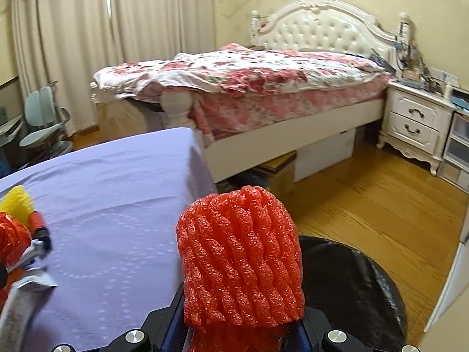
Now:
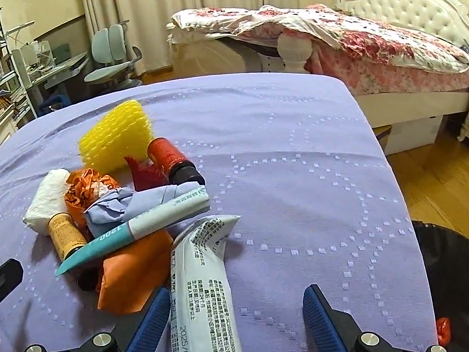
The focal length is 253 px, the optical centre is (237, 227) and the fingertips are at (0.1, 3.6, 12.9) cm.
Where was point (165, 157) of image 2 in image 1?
[32, 225]
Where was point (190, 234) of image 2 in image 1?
[18, 284]
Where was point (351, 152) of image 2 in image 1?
[151, 197]
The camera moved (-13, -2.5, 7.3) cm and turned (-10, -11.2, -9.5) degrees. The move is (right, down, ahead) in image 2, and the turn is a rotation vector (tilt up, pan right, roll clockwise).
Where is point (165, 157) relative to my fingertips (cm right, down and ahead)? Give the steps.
Match in image 1: (32, 225)
Lens distortion: too large to triangulate
Estimated depth ~ 18.5 cm
Right of the camera ~ -5.6 cm
Down from the camera ~ -5.4 cm
From the fingertips = (right, down, depth) - fingertips = (-5.6, -5.4, 18.5) - (0.1, 3.6, 12.9) = (-5.7, -9.0, 5.6) cm
Between the fingers? no
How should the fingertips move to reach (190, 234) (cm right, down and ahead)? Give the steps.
Match in image 1: (18, 284)
Lens distortion: too large to triangulate
Estimated depth ~ 12.8 cm
Right of the camera = (x - centre x) * depth / focal length = (190 - 237) * 12.8 / 253 = -2.4 cm
Down from the camera = (y - centre y) * depth / focal length = (234 - 227) * 12.8 / 253 = 0.4 cm
From the fingertips = (right, down, depth) - fingertips = (-2.4, 0.4, 12.8) - (0.1, 3.6, 12.9) = (-2.5, -3.2, -0.1) cm
Between the fingers? no
